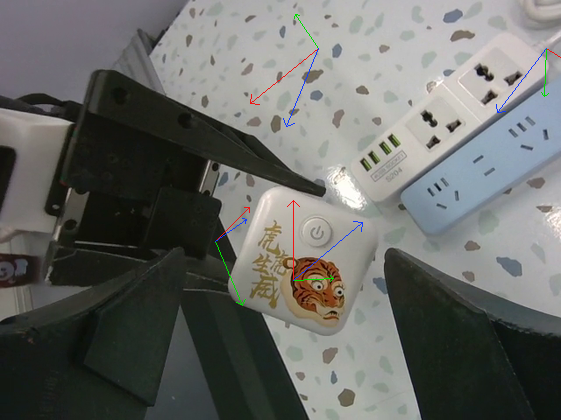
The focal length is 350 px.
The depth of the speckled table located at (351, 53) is 36 cm.
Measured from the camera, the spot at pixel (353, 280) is 15 cm away.
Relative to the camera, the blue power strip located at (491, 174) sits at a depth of 25 cm.
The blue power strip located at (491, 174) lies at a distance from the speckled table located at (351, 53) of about 20 cm.
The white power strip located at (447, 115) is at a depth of 27 cm.
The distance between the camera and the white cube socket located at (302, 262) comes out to 15 cm.
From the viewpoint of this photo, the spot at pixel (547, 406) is 6 cm away.
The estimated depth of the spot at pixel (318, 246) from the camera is 15 cm.
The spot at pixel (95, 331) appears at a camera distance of 8 cm.
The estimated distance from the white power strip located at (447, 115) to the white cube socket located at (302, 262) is 20 cm.
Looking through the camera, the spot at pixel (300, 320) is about 15 cm away.
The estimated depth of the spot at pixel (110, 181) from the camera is 18 cm.
